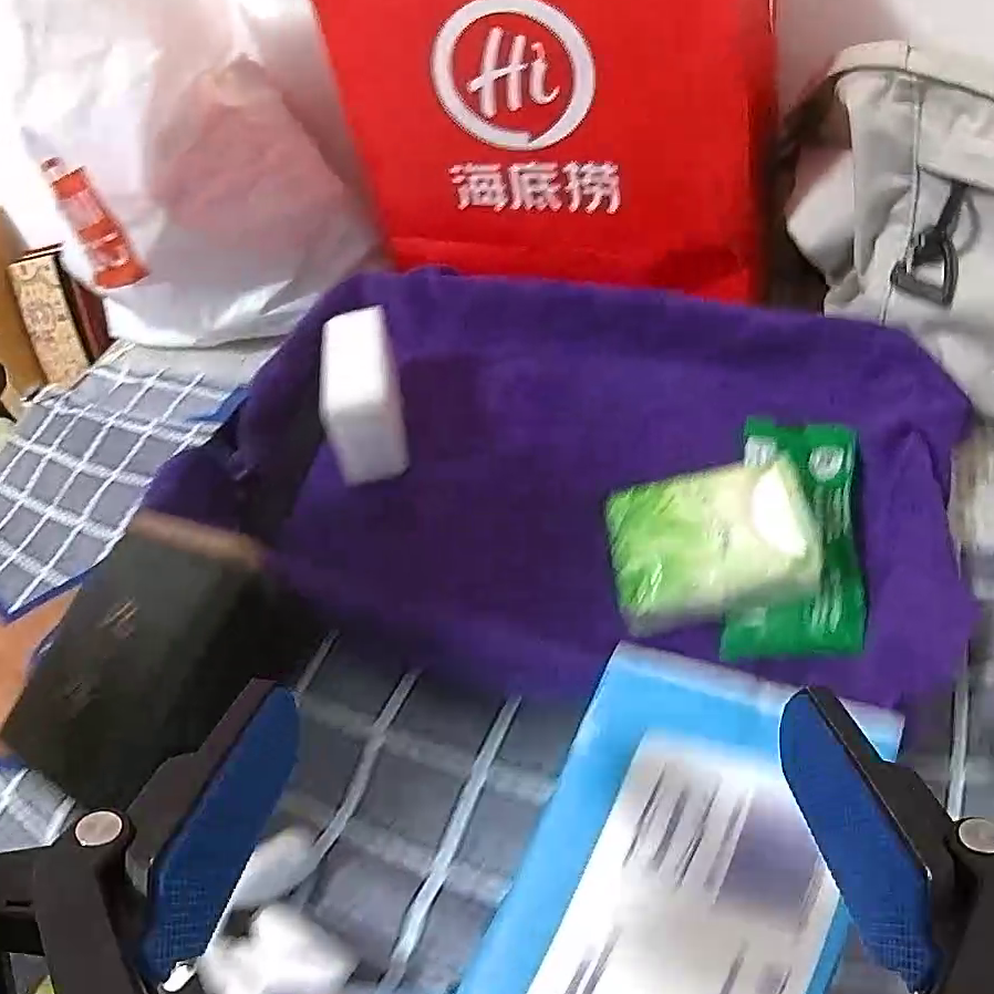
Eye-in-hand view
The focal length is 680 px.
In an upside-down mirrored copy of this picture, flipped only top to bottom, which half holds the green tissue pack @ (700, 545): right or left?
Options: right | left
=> right
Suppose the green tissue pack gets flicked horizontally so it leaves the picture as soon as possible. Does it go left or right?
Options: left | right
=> right
